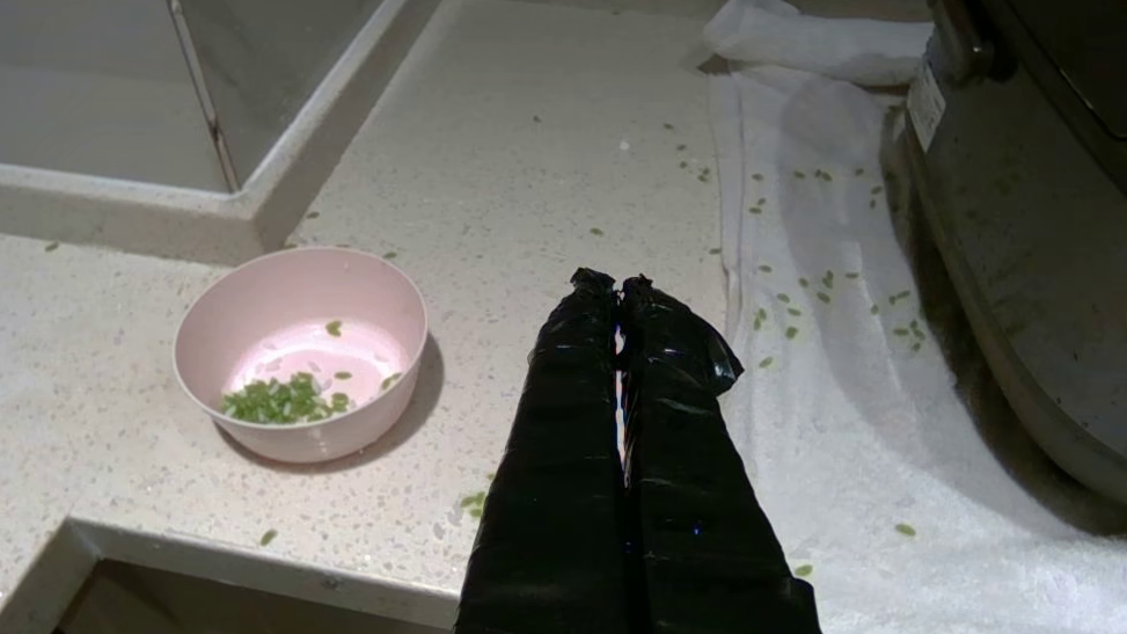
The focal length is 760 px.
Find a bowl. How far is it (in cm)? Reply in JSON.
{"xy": [317, 310], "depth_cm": 41.4}
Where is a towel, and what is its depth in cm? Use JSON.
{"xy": [1048, 622], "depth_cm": 31.3}
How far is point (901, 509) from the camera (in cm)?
34.9
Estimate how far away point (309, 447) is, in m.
0.35
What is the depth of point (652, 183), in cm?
52.1
